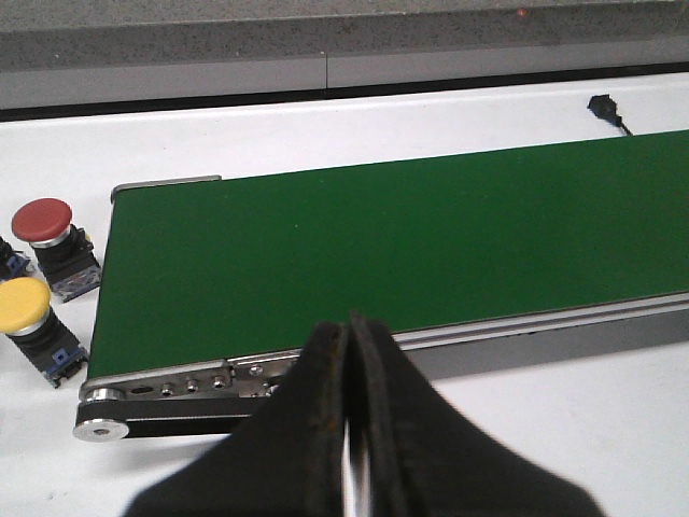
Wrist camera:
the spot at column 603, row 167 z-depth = 41.4 cm
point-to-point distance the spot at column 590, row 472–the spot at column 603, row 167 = 22.2 cm
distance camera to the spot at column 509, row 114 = 56.8 cm
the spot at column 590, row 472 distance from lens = 33.3 cm
